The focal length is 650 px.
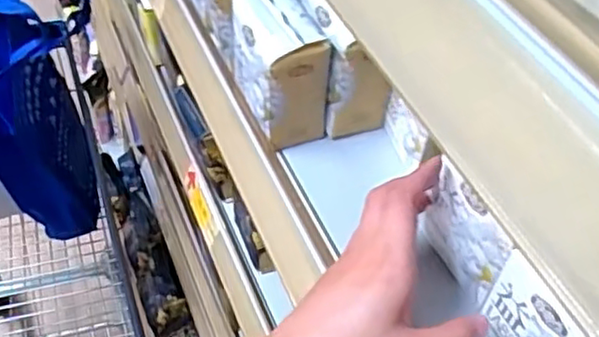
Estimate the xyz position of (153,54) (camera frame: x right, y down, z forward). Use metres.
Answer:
(-0.209, -0.163, 0.925)

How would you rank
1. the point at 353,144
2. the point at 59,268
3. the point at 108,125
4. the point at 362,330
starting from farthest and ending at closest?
the point at 108,125 > the point at 59,268 > the point at 353,144 > the point at 362,330

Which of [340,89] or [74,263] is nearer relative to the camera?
[340,89]

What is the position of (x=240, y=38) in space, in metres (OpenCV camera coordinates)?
(-0.043, -0.093, 0.468)

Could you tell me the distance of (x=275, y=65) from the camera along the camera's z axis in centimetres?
43.0

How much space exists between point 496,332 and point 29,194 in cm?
85.5

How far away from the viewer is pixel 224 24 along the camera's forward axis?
49.3 centimetres

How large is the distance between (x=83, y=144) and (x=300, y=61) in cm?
76.0

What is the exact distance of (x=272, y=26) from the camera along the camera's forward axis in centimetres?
45.0

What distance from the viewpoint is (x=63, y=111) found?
105.6cm

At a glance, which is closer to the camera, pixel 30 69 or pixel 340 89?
pixel 340 89

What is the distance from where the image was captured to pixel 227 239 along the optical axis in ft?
2.43

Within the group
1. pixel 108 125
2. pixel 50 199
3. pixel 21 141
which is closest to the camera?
pixel 21 141

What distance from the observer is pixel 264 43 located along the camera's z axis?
44.6 cm

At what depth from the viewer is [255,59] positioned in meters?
0.45

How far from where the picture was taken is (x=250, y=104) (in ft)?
1.58

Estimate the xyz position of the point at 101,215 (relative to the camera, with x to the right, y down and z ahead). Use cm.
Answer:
(-37.2, 8.8, 120.0)

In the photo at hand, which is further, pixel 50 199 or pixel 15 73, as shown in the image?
pixel 50 199

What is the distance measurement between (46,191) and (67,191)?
0.04m

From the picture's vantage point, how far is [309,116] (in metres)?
0.47

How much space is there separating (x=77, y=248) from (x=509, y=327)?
0.97 metres

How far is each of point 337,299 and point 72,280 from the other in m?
0.94

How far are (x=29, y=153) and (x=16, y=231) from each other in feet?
1.01
